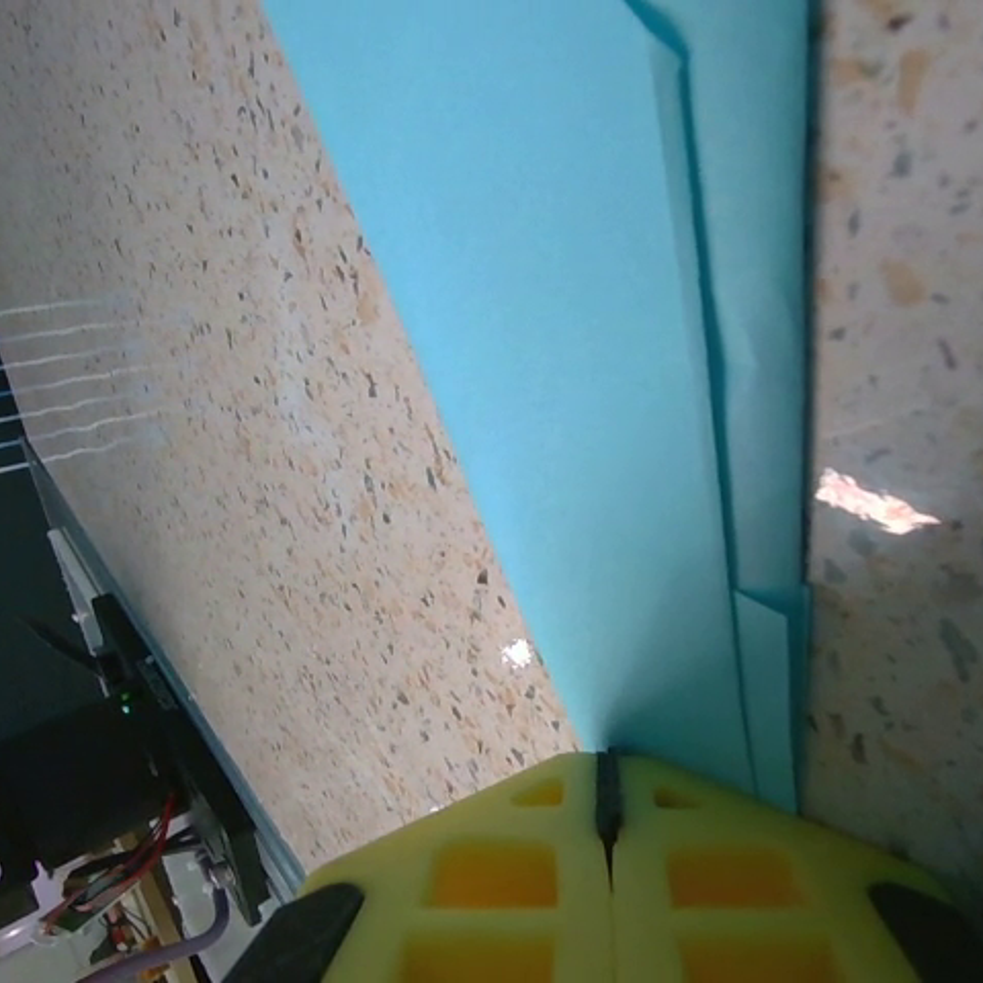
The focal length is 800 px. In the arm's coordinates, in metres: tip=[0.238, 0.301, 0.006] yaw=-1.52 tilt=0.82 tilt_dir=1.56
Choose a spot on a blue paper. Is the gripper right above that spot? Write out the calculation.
Blue paper: at (574, 175)
Going straight down, the gripper lands at: (630, 786)
Error right in the picture ≈ -0.004 m
Error up in the picture ≈ 0.067 m
Picture right, in the arm's axes = (cos(yaw), sin(yaw)) = (cos(-1.52), sin(-1.52)) = (0.051, -0.999)
Picture up, in the arm's axes = (-sin(yaw), cos(yaw)) = (0.999, 0.051)
Move = error right × picture right + error up × picture up = -0.004 × (0.051, -0.999) + 0.067 × (0.999, 0.051) = (0.067, 0.007) m
Goal = tip + move = (0.238, 0.301) + (0.067, 0.007) = (0.305, 0.308) m
Length of the move = √(0.067² + 0.007²) = 0.067 m
Lined up (within 0.02 m)? 0.067 ≥ 0.02, so no
